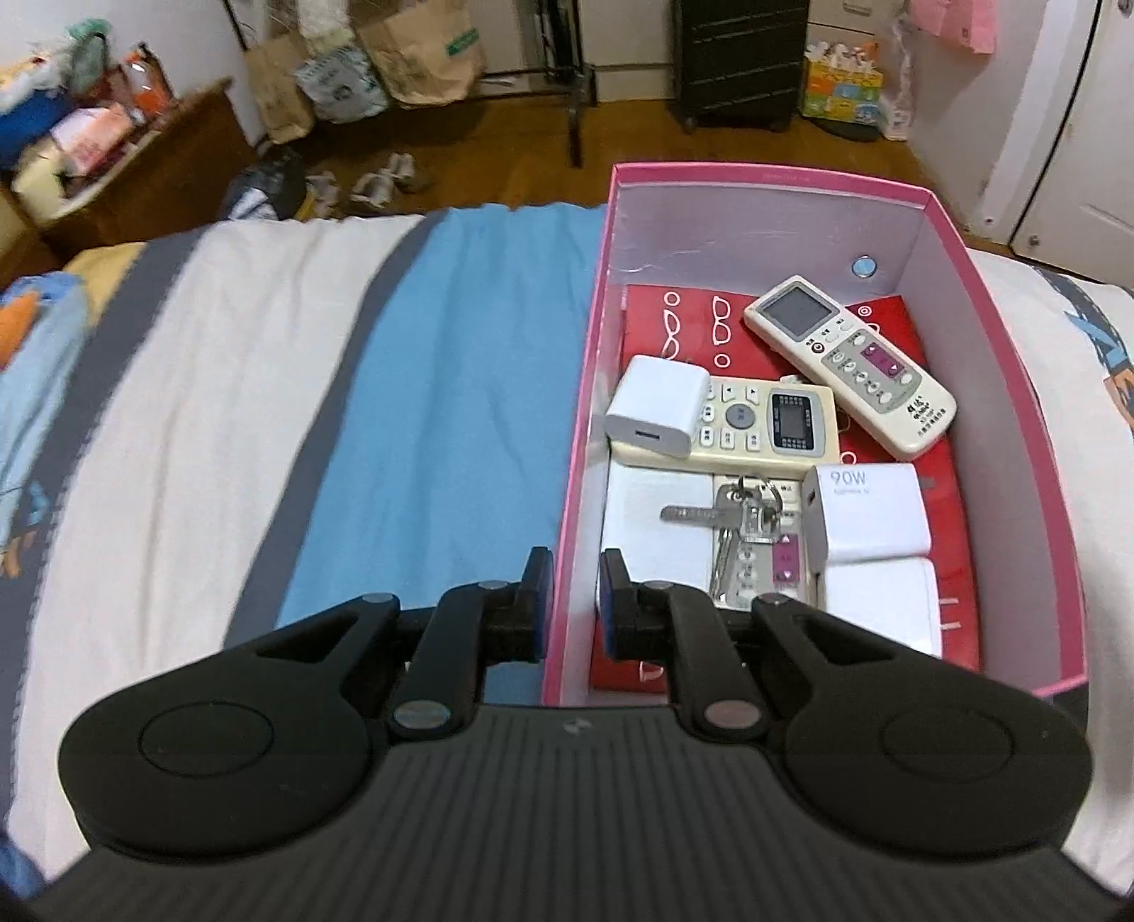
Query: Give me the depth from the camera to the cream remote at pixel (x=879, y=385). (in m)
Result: About 0.265 metres
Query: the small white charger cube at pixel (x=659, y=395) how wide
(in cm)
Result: About 4.3 centimetres
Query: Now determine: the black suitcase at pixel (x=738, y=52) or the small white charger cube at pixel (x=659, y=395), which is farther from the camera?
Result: The black suitcase
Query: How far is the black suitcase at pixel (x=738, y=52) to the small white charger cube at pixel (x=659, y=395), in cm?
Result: About 135.4 centimetres
